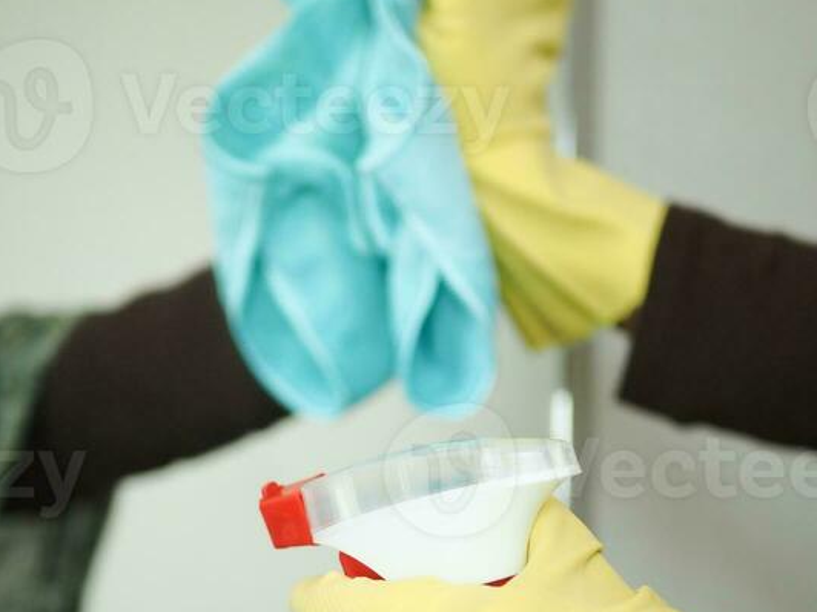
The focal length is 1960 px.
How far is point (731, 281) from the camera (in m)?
0.73
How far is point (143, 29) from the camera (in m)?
0.94
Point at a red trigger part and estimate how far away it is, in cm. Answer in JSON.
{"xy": [353, 575], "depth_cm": 65.1}
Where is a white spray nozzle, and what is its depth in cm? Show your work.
Pixel: (427, 510)
Opposite edges: (267, 525), (575, 476)
Apparent size = sqrt((575 - 267)**2 + (525 - 476)**2) = 312 px
Actual size ~ 9.9 cm
Depth = focal length * actual size / apparent size = 1960 * 9.9 / 312 = 62.2 cm
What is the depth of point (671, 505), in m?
0.86
